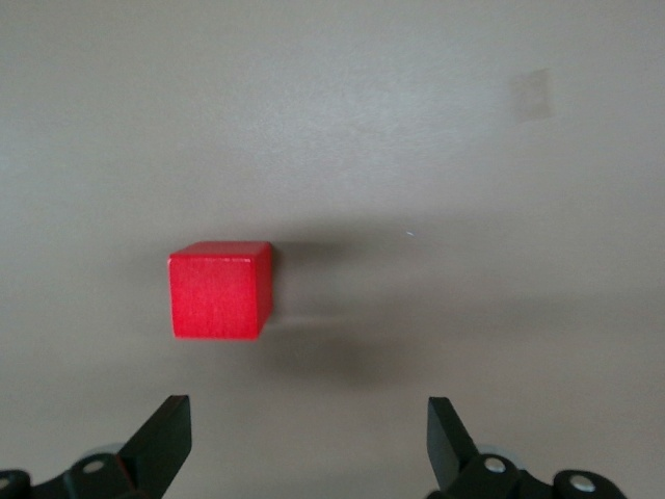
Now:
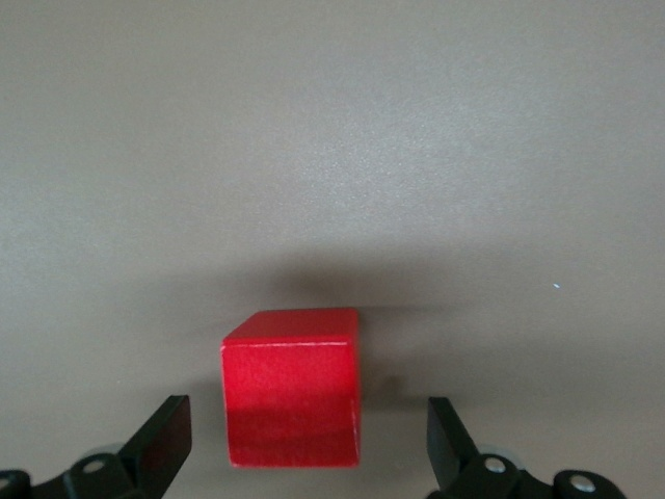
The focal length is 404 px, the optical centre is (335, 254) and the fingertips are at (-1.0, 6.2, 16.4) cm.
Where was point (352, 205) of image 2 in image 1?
[269, 168]
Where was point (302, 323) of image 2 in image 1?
[227, 247]
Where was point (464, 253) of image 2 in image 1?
[348, 206]
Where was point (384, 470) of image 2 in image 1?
[288, 358]
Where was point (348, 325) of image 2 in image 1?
[258, 250]
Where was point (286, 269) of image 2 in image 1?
[220, 212]
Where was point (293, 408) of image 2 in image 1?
[215, 300]
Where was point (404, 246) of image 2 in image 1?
[306, 199]
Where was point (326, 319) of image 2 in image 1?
[244, 246]
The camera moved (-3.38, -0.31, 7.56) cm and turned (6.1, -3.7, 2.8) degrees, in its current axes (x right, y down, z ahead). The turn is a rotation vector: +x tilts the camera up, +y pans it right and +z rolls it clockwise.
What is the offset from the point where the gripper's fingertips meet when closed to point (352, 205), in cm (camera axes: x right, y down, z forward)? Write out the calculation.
Match in image 1: (269, 168)
Lens distortion: small
With the camera's turn undone = (269, 168) rotated by (-6.1, 3.7, -2.8) degrees = (293, 215)
Shift in x = 293 - 352 = -59 px
Pixels from centre = 293 - 335 = -42 px
Depth = (focal length × move right - pixels from centre × move ahead) / shift = (404 × (-3.38) - (-42) × 7.56) / (-59) = (-1365.52 - (-317.52)) / (-59) = -1048 / (-59) = 17.8 cm
Right of the camera = (x - centre x) × depth / focal length = (352 - 335) × 17.8 / 404 = 0.7 cm
Down from the camera = (y - centre y) × depth / focal length = (205 - 254) × 17.8 / 404 = -2.2 cm
From the fingertips = (right, down, depth) - fingertips = (0.7, -2.2, 17.8) - (-1.0, 6.2, 16.4) = (1.7, -8.4, 1.4) cm
If I closed now, would that point be between the fingertips? no
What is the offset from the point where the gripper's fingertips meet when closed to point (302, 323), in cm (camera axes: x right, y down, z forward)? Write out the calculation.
Match in image 1: (227, 247)
Lens distortion: small
With the camera's turn undone = (227, 247) rotated by (-6.1, 3.7, -2.8) degrees = (255, 294)
Shift in x = 255 - 302 = -47 px
Pixels from centre = 255 - 335 = -80 px
Depth = (focal length × move right - pixels from centre × move ahead) / shift = (404 × (-3.38) - (-80) × 7.56) / (-47) = (-1365.52 - (-604.8)) / (-47) = -760.72 / (-47) = 16.2 cm
Right of the camera = (x - centre x) × depth / focal length = (302 - 335) × 16.2 / 404 = -1.3 cm
Down from the camera = (y - centre y) × depth / focal length = (323 - 254) × 16.2 / 404 = 2.8 cm
From the fingertips = (right, down, depth) - fingertips = (-1.3, 2.8, 16.2) - (-1.0, 6.2, 16.4) = (-0.3, -3.4, -0.2) cm
If I closed now, would that point be between the fingertips? no
